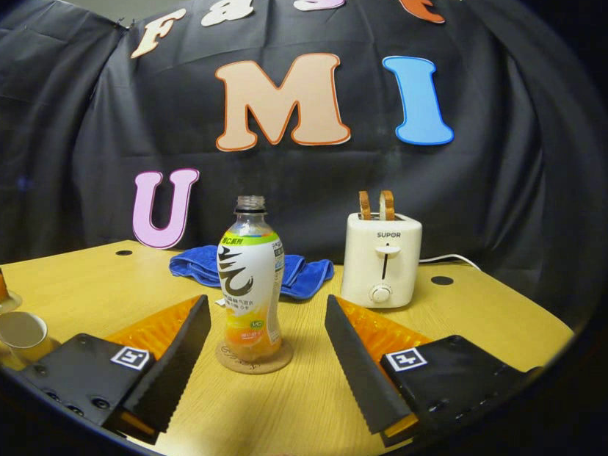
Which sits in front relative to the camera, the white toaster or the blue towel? For the white toaster versus the blue towel, closer to the camera is the white toaster.
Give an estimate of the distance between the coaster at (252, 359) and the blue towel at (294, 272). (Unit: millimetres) A straight line from the coaster to the blue towel would be 281 millimetres long.
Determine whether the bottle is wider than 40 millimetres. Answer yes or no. yes
